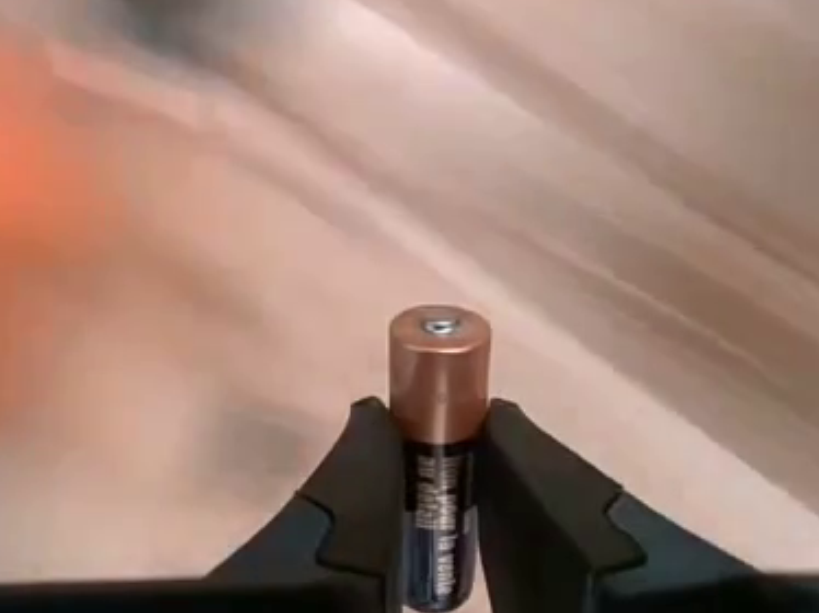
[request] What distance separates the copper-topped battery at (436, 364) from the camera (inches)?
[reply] Roughly 3.6 inches.
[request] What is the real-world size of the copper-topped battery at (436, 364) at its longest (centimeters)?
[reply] Around 1.9 centimeters, longest side.
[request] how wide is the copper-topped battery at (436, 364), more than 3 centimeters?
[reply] No.
